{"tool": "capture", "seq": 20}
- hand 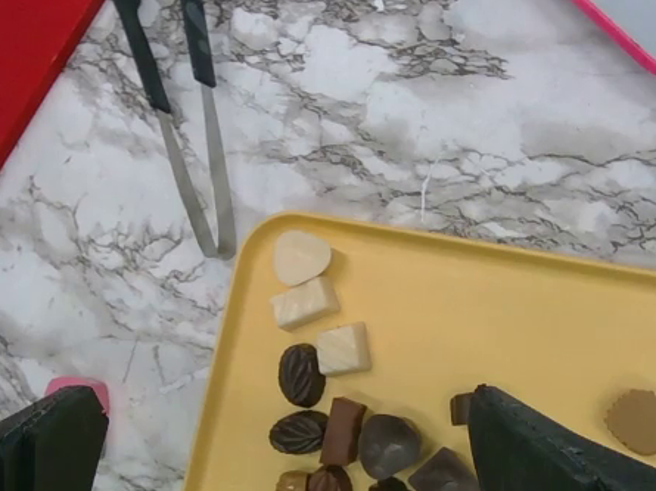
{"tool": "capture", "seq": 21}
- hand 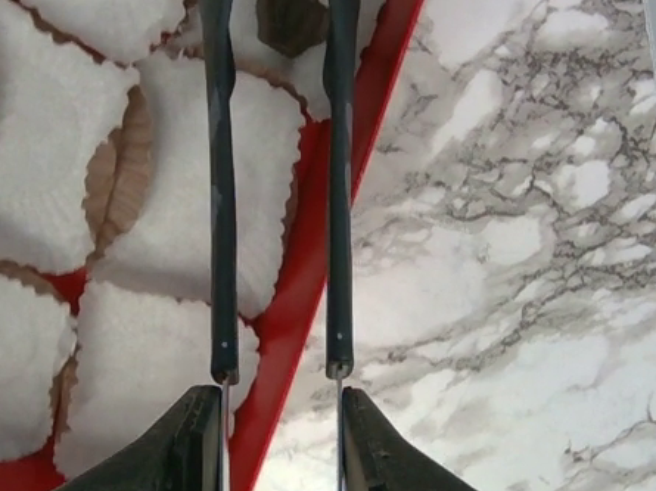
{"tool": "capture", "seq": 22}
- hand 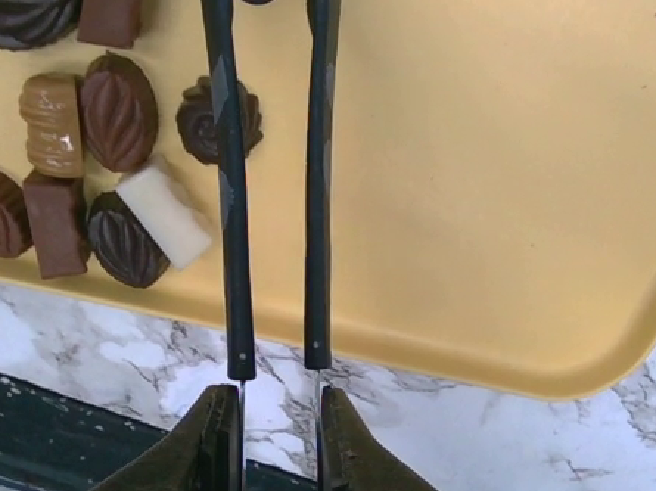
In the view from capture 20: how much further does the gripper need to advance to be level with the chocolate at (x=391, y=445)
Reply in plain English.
Close to 0.077 m.
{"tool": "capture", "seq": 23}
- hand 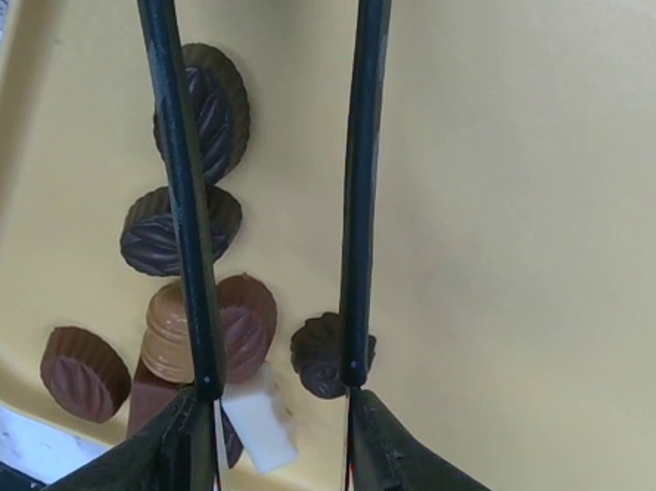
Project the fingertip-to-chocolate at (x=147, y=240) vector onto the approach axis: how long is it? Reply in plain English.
Around 0.053 m forward.
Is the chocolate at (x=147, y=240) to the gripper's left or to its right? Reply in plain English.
Left, judging by the image.
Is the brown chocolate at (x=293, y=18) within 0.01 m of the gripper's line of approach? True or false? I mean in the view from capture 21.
false
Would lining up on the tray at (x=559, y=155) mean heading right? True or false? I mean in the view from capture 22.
true
